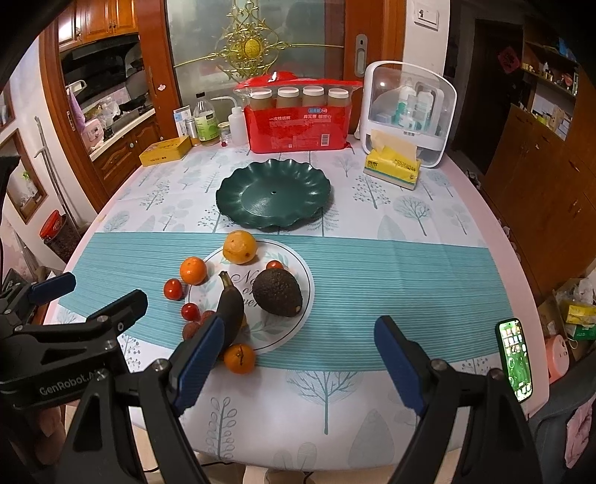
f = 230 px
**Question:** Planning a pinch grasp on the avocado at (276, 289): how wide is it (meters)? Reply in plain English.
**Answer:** For the avocado at (276, 289), the width is 0.06 m.

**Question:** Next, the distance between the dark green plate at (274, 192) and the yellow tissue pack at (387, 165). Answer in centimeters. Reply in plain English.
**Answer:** The yellow tissue pack at (387, 165) lies at a distance from the dark green plate at (274, 192) of about 28 cm.

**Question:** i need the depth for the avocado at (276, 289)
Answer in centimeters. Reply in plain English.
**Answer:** Measured from the camera, the avocado at (276, 289) is 28 cm away.

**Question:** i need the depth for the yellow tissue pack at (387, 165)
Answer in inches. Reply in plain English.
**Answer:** The yellow tissue pack at (387, 165) appears at a camera distance of 19 in.

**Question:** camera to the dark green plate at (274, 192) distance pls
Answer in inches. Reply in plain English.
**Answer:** The camera sees the dark green plate at (274, 192) at a depth of 19 in.

